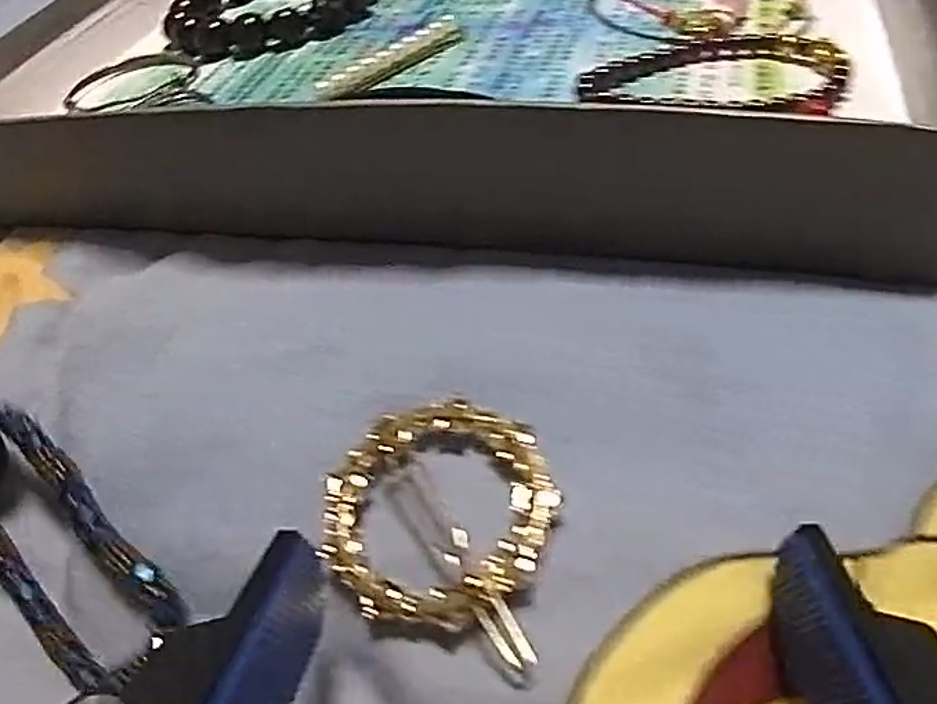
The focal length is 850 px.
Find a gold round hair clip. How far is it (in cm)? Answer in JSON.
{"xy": [478, 587], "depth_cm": 12.8}
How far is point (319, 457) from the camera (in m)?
0.150
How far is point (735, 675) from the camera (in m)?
0.115
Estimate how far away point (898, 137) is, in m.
0.138
